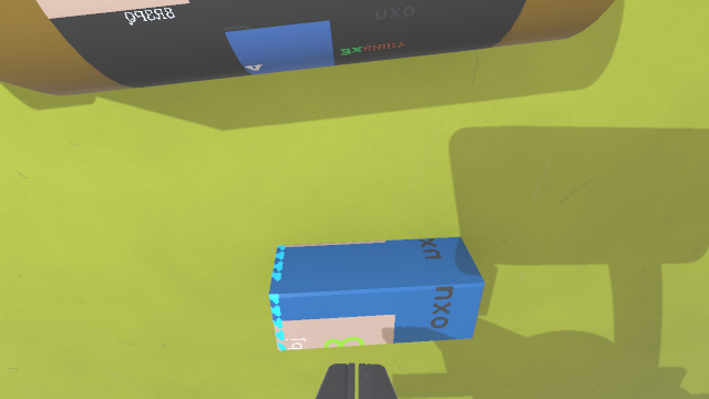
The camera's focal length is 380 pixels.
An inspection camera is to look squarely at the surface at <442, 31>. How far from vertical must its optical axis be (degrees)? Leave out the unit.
48

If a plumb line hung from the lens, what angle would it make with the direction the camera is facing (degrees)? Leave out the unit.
30

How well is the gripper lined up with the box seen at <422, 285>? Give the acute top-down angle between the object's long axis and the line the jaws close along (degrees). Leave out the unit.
0

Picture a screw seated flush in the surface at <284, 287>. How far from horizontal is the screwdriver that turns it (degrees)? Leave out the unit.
0

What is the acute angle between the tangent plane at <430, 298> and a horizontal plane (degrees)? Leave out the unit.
0

